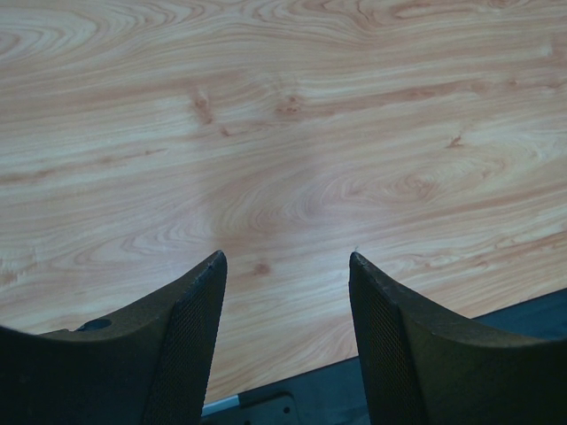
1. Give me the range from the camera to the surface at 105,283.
31.9 cm.
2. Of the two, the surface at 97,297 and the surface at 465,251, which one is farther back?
The surface at 465,251.
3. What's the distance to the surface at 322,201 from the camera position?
36.3 cm.
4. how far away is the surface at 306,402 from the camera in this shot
35.2 cm.
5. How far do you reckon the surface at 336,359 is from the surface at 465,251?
19.2 cm.
